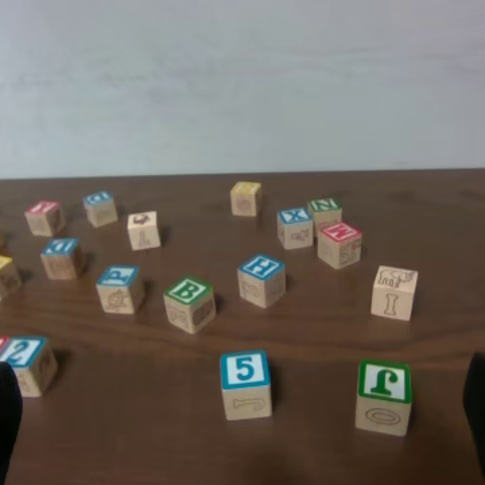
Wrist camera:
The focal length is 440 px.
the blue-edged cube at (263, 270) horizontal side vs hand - Right.
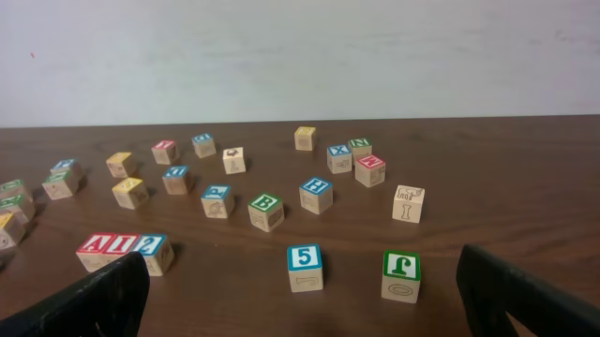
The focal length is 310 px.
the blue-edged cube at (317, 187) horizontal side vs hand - Right.
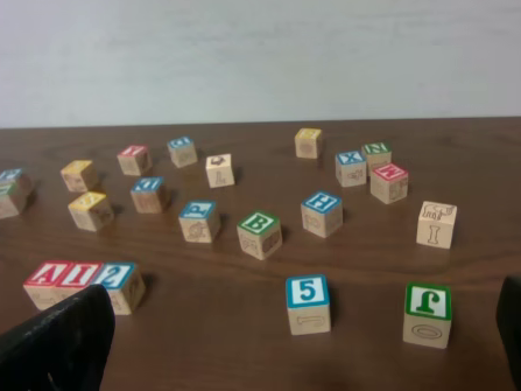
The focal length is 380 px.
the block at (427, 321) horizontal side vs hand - Right.
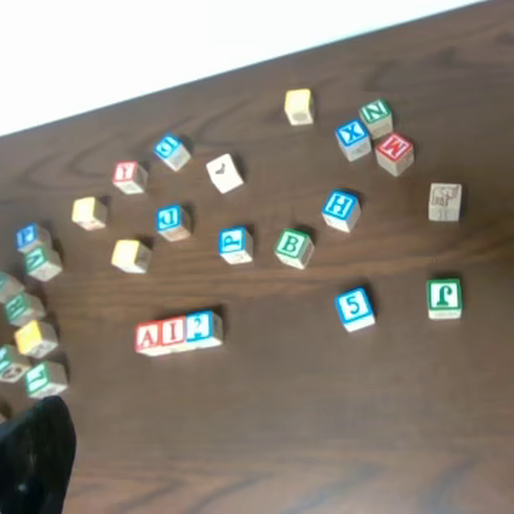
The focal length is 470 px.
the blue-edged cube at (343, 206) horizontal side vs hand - Right.
